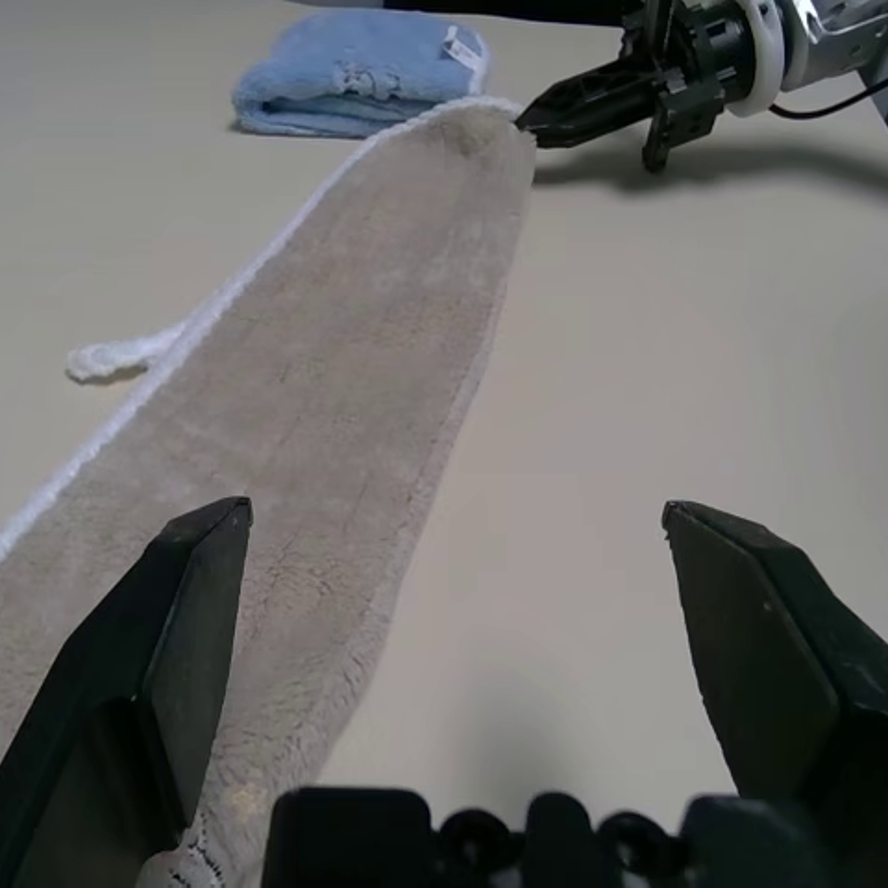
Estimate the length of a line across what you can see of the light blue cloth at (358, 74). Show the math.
Real span: about 15.3 cm
Opposite edges: (245, 74), (483, 74)
Span in the image = 483 - 245 = 238 px
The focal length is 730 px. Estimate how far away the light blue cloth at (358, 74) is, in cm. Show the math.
Distance = focal length * real span / span in the image = 730 * 15.3 / 238 = 46.9 cm
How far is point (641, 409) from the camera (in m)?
0.28
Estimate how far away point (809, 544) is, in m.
0.23
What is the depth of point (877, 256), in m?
0.37
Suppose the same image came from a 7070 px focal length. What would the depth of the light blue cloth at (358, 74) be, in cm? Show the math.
Distance = focal length * real span / span in the image = 7070 * 15.3 / 238 = 454.5 cm
